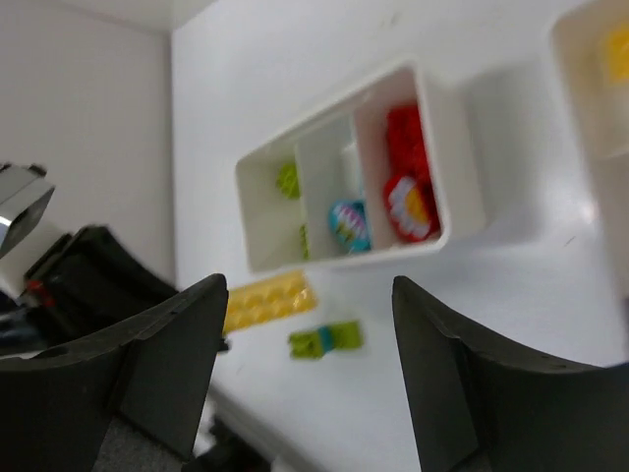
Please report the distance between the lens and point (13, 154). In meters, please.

0.655 meters.

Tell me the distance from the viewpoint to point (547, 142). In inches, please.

11.4 inches.

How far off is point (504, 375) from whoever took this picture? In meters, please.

0.058 meters.

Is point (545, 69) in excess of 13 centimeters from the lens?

Yes.

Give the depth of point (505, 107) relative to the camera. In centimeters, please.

31.1 centimeters.

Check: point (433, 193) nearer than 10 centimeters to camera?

No.

